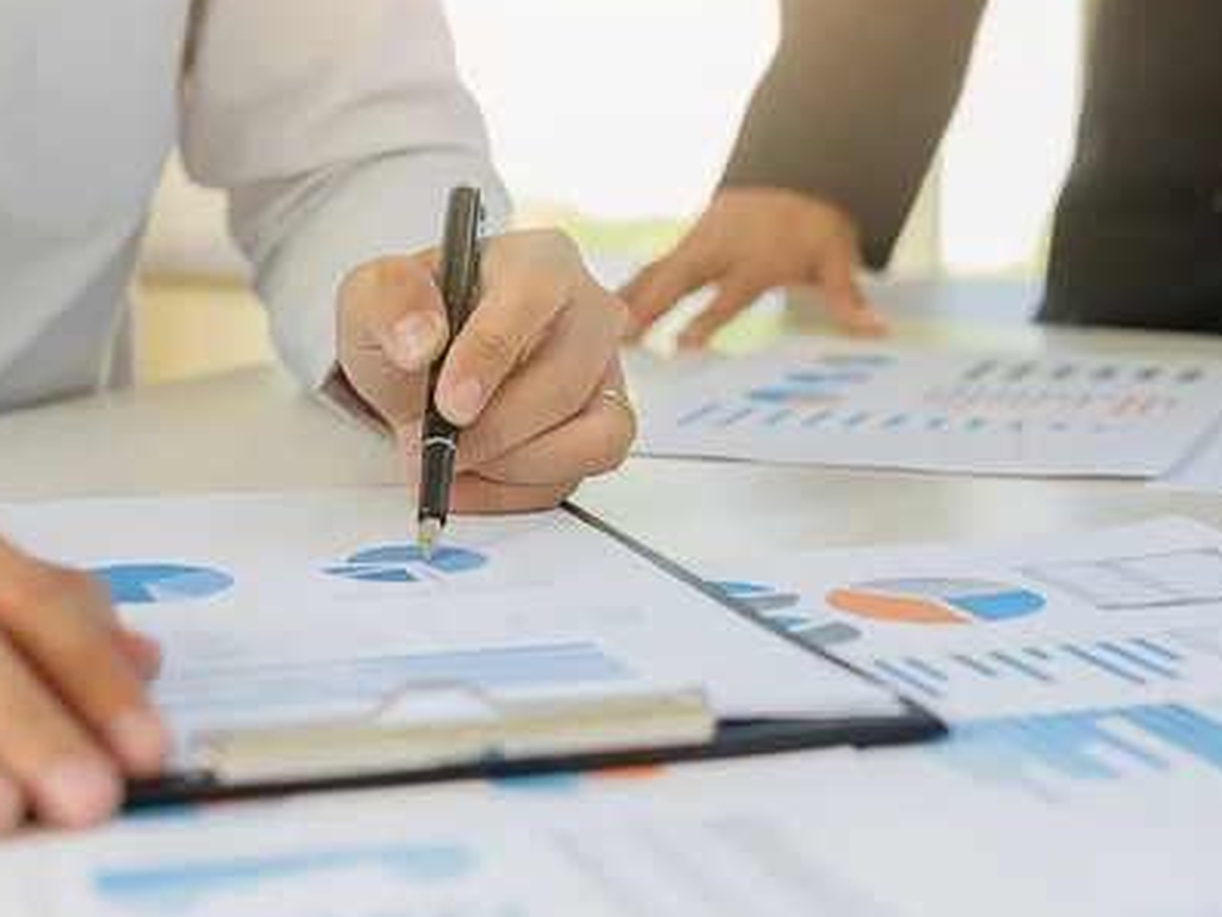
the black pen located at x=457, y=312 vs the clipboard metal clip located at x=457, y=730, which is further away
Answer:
The black pen, I'd say.
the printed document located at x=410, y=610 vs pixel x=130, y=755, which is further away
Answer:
The printed document located at x=410, y=610, I'd say.
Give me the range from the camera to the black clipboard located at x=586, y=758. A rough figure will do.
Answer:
Somewhere near 79 cm.
